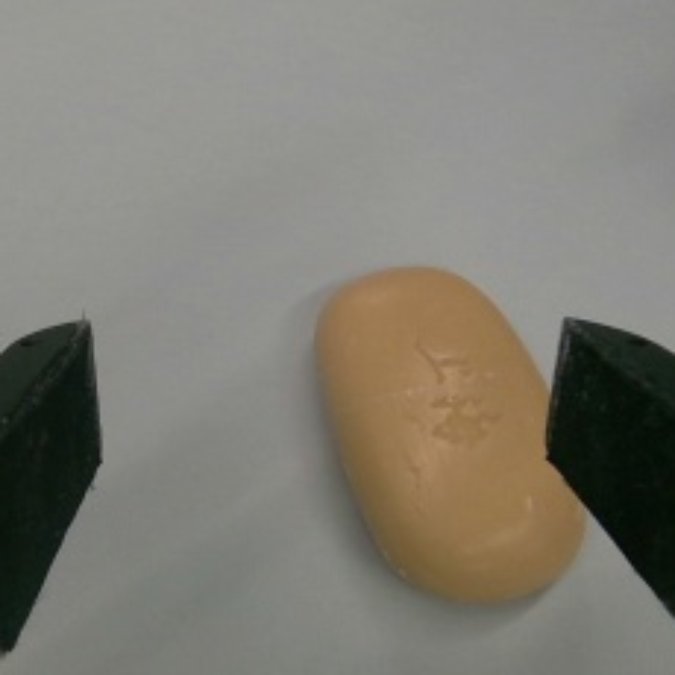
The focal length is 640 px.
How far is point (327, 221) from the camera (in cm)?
22.0
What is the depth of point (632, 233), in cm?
21.8
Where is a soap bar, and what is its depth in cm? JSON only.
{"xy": [429, 374], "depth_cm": 16.1}
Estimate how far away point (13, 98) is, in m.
0.26
